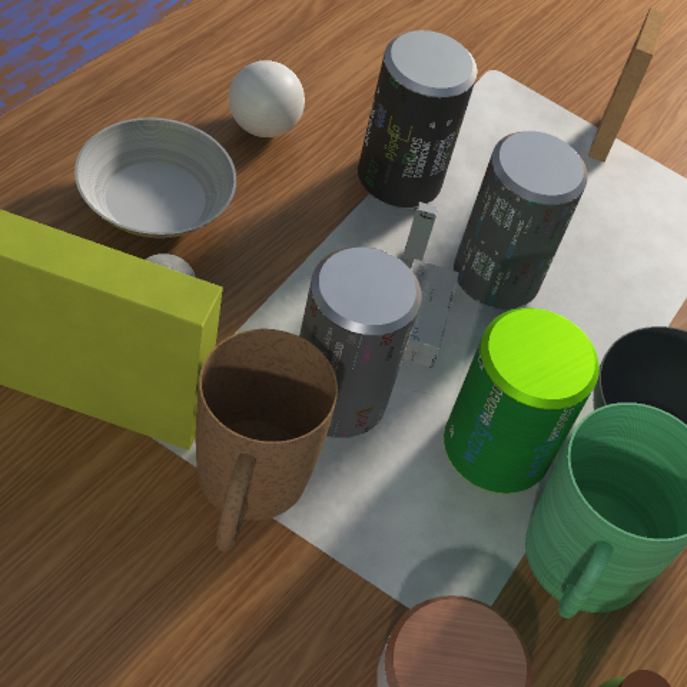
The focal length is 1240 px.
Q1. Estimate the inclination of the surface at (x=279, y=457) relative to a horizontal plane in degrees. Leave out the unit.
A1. 89

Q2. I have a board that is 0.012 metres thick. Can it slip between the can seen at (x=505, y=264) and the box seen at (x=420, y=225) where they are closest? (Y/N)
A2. Y

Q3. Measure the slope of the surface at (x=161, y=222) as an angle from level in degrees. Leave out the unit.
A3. 0

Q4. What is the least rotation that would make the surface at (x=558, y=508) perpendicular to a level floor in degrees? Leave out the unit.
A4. 2

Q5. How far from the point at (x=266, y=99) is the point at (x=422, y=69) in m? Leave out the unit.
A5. 0.128

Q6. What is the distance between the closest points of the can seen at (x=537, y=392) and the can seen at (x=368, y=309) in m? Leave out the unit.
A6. 0.041

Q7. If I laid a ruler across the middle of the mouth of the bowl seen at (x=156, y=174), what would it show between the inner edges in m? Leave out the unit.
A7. 0.106

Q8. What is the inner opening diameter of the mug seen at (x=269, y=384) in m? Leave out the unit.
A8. 0.076

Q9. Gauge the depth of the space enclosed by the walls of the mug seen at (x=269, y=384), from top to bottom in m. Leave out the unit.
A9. 0.092

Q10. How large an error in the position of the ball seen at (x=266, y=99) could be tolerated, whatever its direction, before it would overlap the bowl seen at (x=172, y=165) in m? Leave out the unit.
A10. 0.034

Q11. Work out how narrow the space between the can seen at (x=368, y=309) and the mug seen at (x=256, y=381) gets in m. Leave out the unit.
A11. 0.008

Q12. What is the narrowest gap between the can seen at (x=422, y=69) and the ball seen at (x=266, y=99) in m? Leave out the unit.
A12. 0.051

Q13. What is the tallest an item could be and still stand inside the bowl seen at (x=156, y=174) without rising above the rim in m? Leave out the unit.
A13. 0.025

